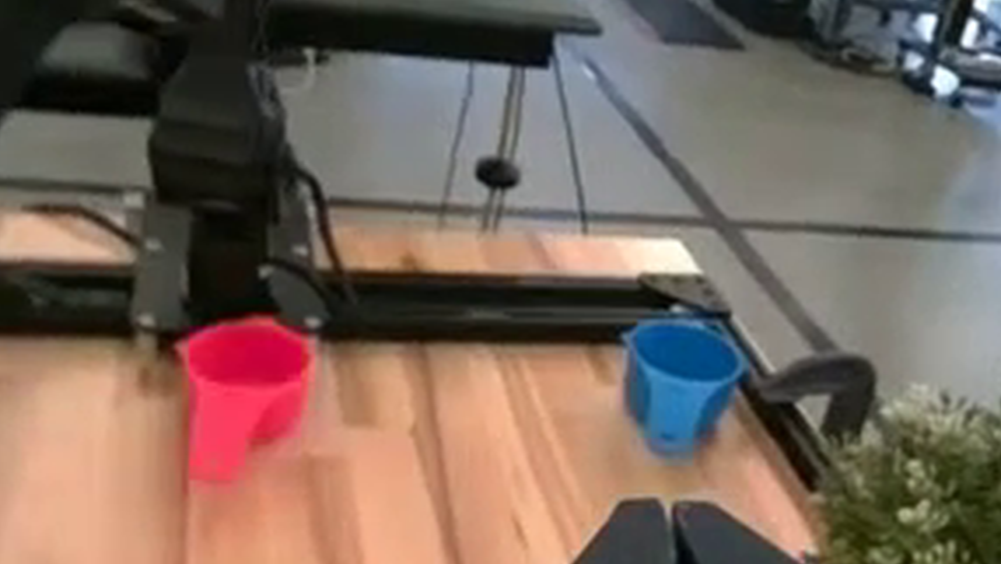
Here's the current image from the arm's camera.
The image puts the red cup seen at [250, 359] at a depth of 28 in.
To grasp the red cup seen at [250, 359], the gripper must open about 3 in.
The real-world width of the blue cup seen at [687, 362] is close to 3 in.
